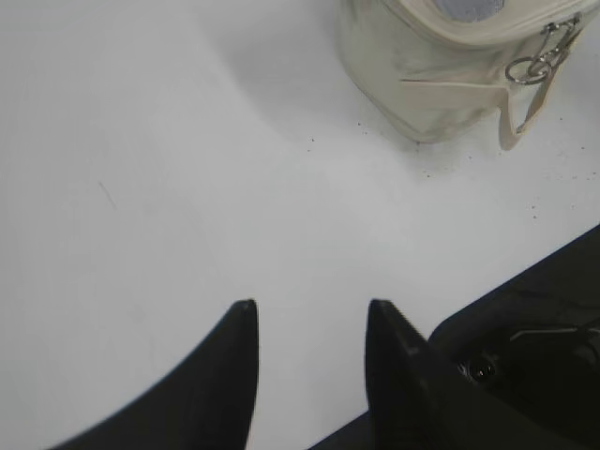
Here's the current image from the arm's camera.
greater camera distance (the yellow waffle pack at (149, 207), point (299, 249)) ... No yellow waffle pack in view.
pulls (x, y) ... (539, 58)
